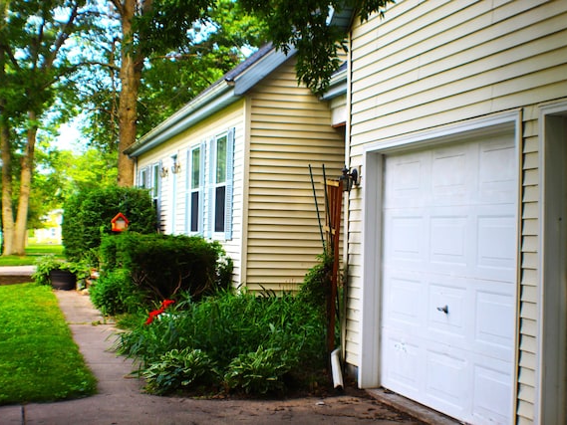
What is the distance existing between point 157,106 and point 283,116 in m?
20.2

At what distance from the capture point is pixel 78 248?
16.8m

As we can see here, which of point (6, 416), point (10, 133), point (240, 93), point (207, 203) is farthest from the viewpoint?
point (10, 133)

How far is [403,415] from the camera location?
5434 mm

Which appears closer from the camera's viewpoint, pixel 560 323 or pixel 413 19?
pixel 560 323

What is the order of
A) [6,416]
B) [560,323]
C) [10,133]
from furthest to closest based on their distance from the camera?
[10,133]
[6,416]
[560,323]

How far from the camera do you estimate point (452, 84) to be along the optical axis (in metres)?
5.14

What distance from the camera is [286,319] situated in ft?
26.3

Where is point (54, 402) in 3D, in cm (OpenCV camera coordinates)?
(-200, 166, 561)

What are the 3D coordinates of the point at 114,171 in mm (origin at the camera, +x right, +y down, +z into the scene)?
(-11893, -2869, 45204)

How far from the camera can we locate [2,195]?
104 ft

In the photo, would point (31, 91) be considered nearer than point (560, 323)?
No

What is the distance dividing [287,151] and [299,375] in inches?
177

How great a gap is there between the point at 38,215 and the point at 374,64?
50.2 metres

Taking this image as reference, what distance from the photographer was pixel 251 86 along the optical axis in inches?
387

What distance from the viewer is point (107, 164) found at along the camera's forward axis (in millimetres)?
44144

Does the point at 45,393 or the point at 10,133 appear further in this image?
the point at 10,133

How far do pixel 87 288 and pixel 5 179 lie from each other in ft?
59.7

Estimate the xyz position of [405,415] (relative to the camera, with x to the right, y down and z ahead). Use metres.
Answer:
(1.03, 1.72, 5.43)

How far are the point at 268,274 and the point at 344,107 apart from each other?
2.82 metres

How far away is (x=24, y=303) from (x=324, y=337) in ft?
24.8

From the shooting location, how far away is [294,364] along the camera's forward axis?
21.1 ft

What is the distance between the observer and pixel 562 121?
4.15 metres
